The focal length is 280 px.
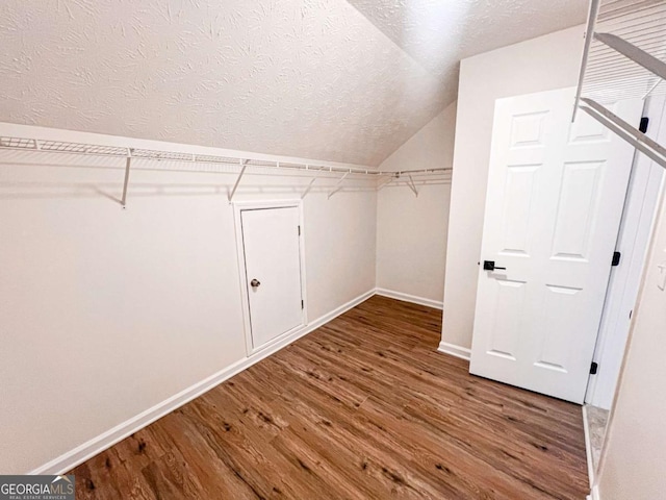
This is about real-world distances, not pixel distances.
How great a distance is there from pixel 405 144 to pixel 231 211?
2.47 metres

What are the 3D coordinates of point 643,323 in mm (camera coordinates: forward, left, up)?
(1079, -1218, -288)

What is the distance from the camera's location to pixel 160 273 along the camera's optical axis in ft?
6.02

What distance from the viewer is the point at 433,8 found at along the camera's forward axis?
1.58 m

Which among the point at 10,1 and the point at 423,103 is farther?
the point at 423,103

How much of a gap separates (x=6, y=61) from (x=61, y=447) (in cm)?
189

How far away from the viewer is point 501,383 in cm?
218

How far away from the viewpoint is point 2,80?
1090 mm

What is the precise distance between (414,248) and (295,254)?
178 cm

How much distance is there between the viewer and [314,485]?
4.74 feet

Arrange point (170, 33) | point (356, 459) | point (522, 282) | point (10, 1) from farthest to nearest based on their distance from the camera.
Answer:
point (522, 282) > point (356, 459) > point (170, 33) > point (10, 1)

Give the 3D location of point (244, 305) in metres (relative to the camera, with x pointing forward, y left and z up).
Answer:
(2.37, 0.77, -0.48)

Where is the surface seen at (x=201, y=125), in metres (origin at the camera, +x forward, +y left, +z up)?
(1.75, 0.83, 0.79)

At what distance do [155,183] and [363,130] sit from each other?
1912mm

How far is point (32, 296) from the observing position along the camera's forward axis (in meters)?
1.37

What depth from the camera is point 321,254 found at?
3137mm

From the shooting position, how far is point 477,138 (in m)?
2.22

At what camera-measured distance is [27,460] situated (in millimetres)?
1427

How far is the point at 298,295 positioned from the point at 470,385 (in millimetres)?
1728

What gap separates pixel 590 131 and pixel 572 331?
4.28 ft

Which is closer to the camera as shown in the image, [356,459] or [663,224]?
[663,224]

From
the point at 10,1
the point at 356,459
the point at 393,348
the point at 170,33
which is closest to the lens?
the point at 10,1

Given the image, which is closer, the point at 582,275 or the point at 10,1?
the point at 10,1
